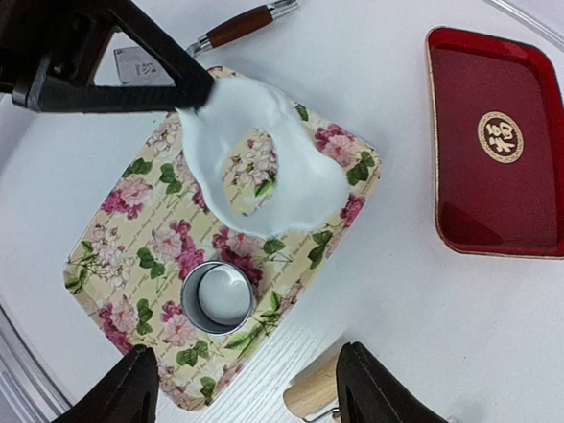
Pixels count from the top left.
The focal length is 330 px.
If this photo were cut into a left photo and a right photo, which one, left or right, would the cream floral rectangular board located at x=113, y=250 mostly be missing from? right
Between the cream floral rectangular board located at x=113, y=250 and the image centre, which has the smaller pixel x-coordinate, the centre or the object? the object
